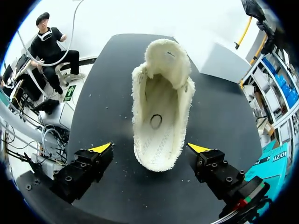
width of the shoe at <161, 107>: 7.9 cm
